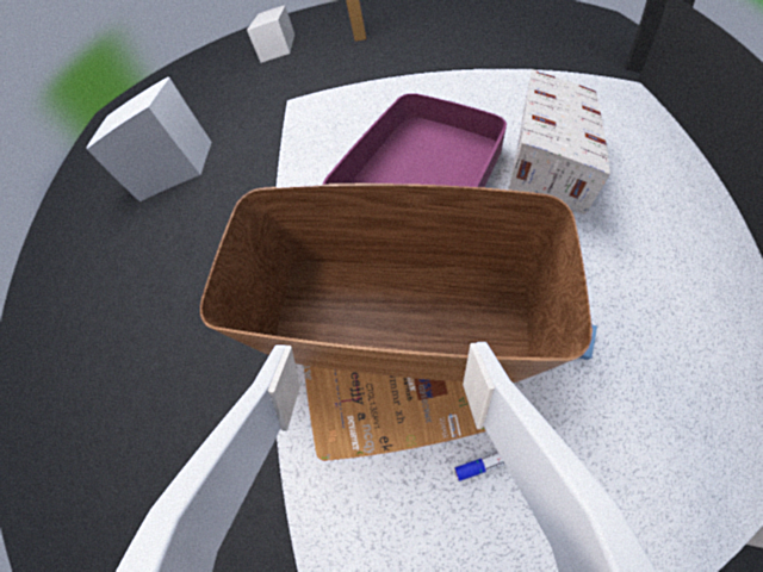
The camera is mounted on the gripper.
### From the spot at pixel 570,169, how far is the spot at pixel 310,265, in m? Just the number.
0.392

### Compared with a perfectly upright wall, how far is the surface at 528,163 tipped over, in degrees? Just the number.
0

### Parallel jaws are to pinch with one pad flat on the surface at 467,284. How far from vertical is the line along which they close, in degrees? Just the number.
0

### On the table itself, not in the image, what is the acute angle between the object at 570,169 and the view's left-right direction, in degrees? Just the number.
68

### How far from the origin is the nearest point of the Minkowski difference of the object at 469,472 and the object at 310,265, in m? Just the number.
0.076

